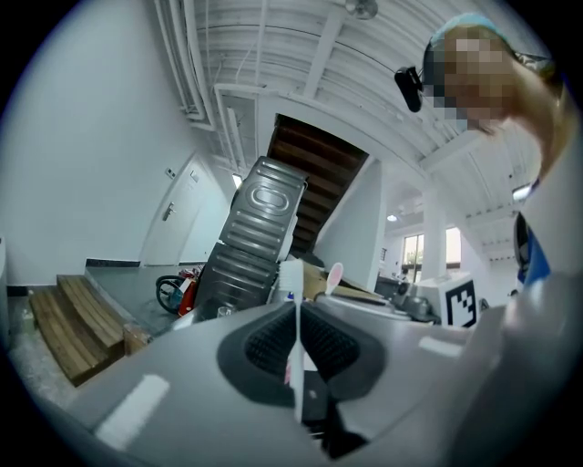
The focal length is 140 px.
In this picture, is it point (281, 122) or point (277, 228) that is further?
point (281, 122)

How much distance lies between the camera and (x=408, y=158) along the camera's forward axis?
123.5 cm

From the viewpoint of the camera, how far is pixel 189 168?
188.8cm

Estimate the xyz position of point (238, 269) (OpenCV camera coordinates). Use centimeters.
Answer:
(-40.1, 26.0, 93.4)

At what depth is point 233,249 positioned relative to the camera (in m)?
0.953

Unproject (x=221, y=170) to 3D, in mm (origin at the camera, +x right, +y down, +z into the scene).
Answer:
(-1650, -1455, 2780)

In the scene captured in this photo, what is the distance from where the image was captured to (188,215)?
7.678 feet

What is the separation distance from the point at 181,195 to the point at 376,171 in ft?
9.965

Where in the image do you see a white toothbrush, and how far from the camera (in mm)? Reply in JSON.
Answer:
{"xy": [291, 276], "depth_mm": 105}

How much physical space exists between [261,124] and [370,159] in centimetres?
147.3

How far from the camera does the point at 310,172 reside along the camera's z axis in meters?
1.923

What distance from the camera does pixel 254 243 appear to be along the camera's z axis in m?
0.990

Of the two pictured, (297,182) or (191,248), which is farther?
(191,248)

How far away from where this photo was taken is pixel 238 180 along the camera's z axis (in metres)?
2.819

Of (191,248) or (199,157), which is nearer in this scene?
(199,157)

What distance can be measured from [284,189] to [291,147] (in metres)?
0.989

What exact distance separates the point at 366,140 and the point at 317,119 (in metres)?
0.577

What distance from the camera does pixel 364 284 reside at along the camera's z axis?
1097mm
